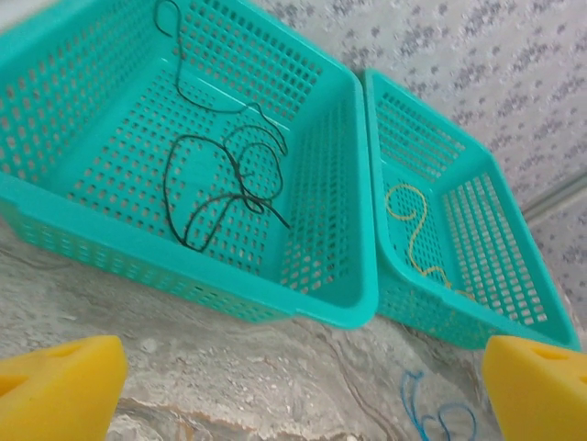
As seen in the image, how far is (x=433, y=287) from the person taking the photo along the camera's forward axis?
0.28 meters

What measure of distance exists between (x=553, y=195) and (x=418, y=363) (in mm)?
644

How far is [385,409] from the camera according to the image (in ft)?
1.05

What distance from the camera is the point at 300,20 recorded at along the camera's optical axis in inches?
17.57

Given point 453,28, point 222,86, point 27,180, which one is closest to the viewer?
point 27,180

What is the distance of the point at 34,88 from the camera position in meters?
0.22

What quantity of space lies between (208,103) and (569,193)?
78.4 centimetres

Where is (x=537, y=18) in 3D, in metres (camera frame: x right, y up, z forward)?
(0.322, 0.272, 0.480)

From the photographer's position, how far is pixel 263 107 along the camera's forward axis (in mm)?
465

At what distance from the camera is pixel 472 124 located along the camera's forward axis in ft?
2.03

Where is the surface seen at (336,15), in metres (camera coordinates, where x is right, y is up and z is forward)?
(0.048, 0.257, 0.446)

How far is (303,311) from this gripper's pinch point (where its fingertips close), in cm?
11.0

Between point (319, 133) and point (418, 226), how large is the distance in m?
0.21

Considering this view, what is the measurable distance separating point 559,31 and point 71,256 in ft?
2.12

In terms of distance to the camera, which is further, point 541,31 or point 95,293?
point 541,31

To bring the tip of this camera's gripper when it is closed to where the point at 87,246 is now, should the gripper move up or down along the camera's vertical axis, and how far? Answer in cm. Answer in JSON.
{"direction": "up", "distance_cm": 2.0}

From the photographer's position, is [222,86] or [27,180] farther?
[222,86]

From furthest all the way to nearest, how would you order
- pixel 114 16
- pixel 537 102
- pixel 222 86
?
pixel 537 102
pixel 222 86
pixel 114 16

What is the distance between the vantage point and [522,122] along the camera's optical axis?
62.8cm

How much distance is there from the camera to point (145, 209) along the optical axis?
30.5 cm

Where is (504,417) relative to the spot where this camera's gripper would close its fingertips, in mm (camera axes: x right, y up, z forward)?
(48, -12, -7)

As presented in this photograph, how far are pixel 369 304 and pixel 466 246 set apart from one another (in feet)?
1.11

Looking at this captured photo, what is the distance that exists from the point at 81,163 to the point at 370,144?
0.26 metres

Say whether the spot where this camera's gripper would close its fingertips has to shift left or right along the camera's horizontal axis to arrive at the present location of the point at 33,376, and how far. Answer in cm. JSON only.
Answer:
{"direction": "left", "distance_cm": 5.3}

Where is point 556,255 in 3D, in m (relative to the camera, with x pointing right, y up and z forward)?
(0.570, -0.077, 0.785)

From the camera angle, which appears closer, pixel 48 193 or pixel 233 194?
pixel 48 193

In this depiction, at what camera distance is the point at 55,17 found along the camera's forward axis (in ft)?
0.75
